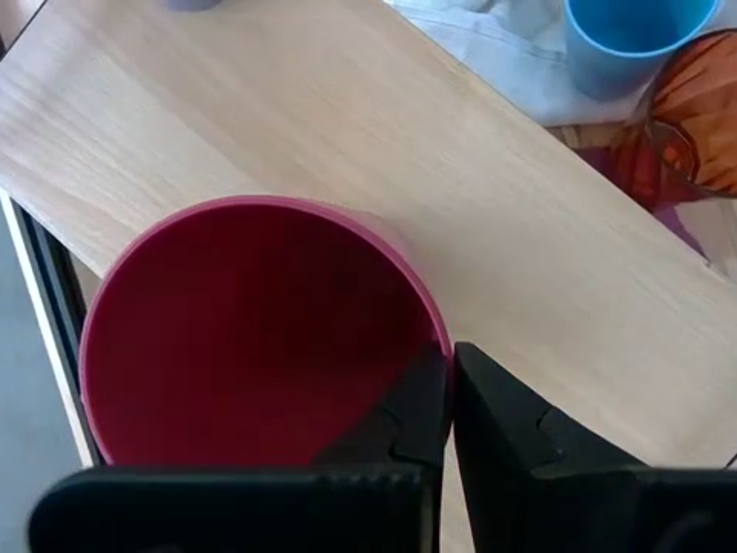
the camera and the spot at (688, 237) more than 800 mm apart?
Nope.
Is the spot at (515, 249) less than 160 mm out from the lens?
Nope.
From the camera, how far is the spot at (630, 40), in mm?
Approx. 325 mm.
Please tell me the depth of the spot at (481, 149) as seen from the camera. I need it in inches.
Approx. 9.1 in.
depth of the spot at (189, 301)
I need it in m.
Approx. 0.129 m.
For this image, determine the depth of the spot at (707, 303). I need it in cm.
Approx. 21.2 cm.
